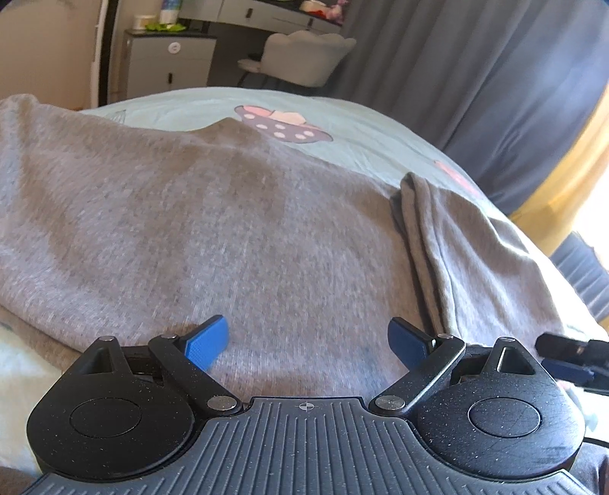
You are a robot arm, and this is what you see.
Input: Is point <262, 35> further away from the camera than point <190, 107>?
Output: Yes.
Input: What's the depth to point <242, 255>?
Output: Maybe 19.0 cm.
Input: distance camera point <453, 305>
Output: Roughly 20.2 cm.
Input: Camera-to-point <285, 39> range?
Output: It's roughly 106.8 cm from the lens.
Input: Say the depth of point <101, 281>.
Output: Looks like 14.0 cm.
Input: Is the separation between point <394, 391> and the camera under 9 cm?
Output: Yes.
